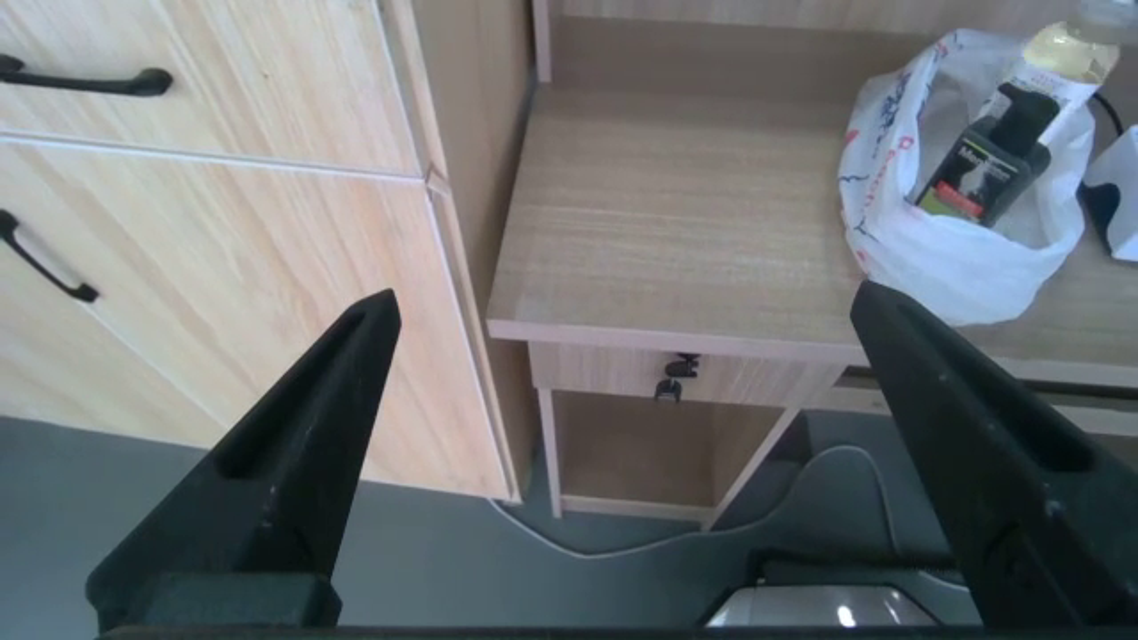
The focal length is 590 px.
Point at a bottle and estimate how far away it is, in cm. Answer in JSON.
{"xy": [998, 159], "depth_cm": 44.5}
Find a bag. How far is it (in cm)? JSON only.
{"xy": [973, 269], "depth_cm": 41.0}
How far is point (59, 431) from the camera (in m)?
1.177
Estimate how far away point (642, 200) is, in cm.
53.7
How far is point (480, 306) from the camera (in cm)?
54.7
